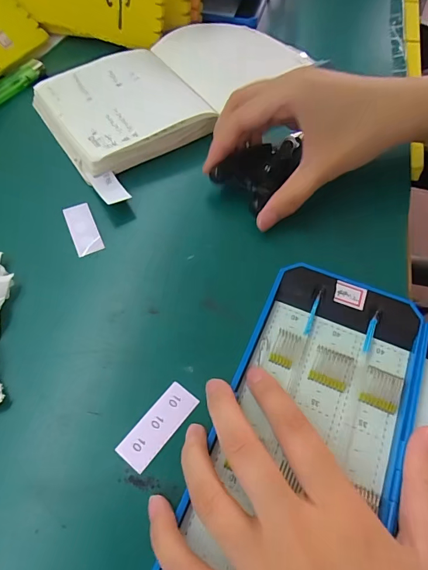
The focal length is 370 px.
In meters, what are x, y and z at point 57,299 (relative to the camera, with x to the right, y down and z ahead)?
(-0.101, 0.009, 0.236)

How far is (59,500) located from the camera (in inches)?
7.07

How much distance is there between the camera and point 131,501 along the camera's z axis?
179mm

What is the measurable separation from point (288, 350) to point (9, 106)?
1.085 ft

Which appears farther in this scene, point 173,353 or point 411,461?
point 173,353

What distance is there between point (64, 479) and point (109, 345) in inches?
2.82

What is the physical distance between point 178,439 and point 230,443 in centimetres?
4.6

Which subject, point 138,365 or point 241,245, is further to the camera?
point 241,245

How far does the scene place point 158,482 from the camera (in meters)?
0.183

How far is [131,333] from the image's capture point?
224 mm

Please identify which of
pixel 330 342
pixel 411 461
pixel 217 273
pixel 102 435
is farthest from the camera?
pixel 217 273

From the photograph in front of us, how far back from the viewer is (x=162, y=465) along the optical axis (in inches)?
7.35

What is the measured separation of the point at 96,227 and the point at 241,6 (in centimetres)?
33.3

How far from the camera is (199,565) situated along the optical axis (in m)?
0.144

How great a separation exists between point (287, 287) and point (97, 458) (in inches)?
5.65

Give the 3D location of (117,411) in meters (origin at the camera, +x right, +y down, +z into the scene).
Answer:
(-0.052, 0.069, 0.200)

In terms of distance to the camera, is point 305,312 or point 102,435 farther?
point 305,312

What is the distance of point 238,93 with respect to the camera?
259 millimetres

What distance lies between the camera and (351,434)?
19.0 cm

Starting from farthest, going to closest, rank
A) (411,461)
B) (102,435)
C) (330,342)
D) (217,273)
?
1. (217,273)
2. (330,342)
3. (102,435)
4. (411,461)

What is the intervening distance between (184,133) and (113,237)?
0.109 metres

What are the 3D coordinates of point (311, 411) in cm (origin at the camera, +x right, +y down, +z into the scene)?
(5.2, 6.7, 19.5)

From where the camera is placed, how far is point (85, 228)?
0.261 meters
